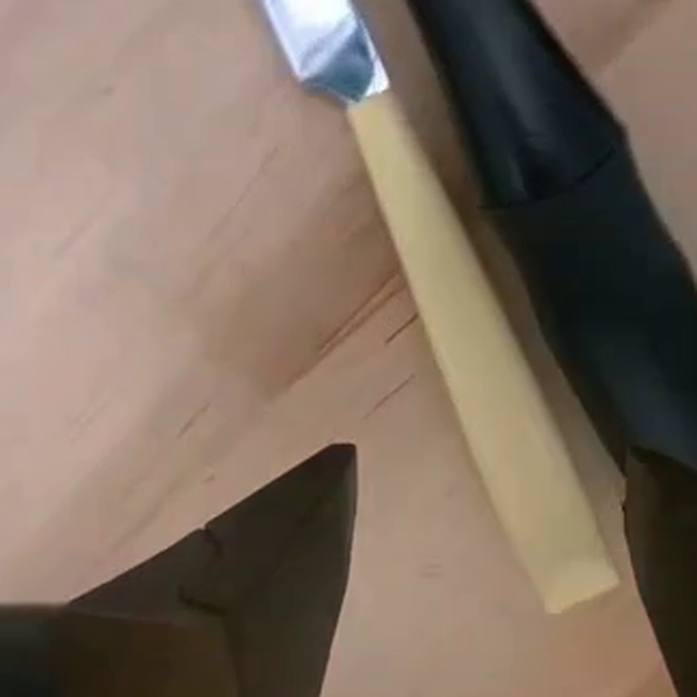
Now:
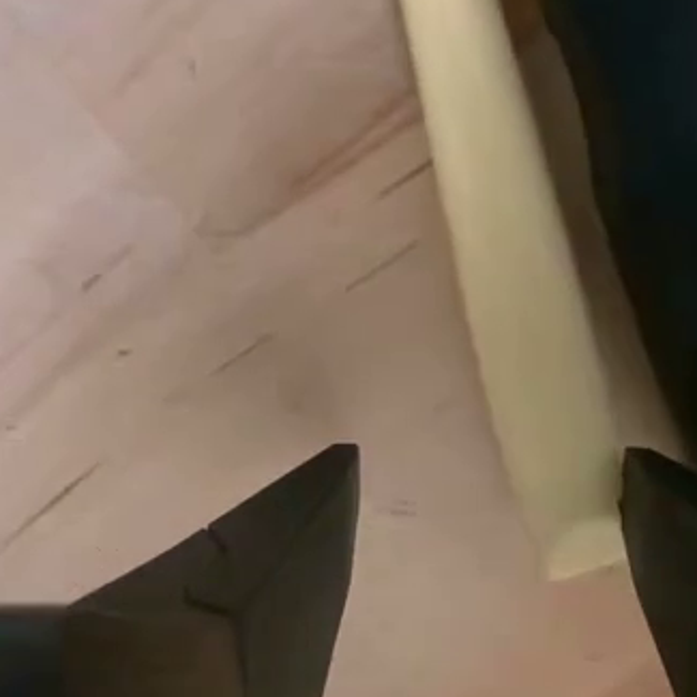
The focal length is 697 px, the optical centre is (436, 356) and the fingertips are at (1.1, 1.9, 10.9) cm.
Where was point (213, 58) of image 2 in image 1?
[256, 262]
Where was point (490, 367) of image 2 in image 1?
[478, 446]
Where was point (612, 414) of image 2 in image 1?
[577, 490]
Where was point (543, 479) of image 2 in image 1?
[534, 532]
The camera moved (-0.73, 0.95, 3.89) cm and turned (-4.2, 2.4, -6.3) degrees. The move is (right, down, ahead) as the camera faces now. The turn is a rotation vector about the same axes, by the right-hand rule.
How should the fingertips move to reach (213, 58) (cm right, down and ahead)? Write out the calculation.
In image 1: (256, 262)
Lens distortion: small
Without the rotation = (256, 262) rotated by (4.2, -2.4, 6.3) degrees = (236, 187)
Parallax in y = 187 - 58 = 129 px
Pixels from centre = 187 - 356 = -169 px
Depth = (focal length * move down - pixels from centre * move ahead) / parallax = (697 * 0.95 - (-169) * 3.89) / 129 = (662.15 - (-657.41)) / 129 = 1319.56 / 129 = 10.2 cm
Right of the camera = (x - centre x) * depth / focal length = (213 - 436) * 10.2 / 697 = -3.3 cm
Down from the camera = (y - centre y) * depth / focal length = (58 - 356) * 10.2 / 697 = -4.4 cm
From the fingertips = (right, down, depth) - fingertips = (-3.3, -4.4, 10.2) - (1.1, 1.9, 10.9) = (-4.4, -6.3, -0.7) cm
Is that point where the fingertips would close? no
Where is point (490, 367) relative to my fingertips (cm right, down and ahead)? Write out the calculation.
In image 1: (478, 446)
Lens distortion: small
Without the rotation = (478, 446) rotated by (4.2, -2.4, 6.3) degrees = (441, 397)
Parallax in x = 441 - 490 = -49 px
Pixels from centre = 441 - 436 = 5 px
Depth = (focal length * move right - pixels from centre * move ahead) / parallax = (697 * (-0.73) - 5 * 3.89) / (-49) = (-508.81 - 19.45) / (-49) = -528.26 / (-49) = 10.8 cm
Right of the camera = (x - centre x) * depth / focal length = (490 - 436) * 10.8 / 697 = 0.8 cm
Down from the camera = (y - centre y) * depth / focal length = (367 - 356) * 10.8 / 697 = 0.2 cm
From the fingertips = (right, down, depth) - fingertips = (0.8, 0.2, 10.8) - (1.1, 1.9, 10.9) = (-0.3, -1.7, -0.1) cm
Is that point where the fingertips would close? maybe
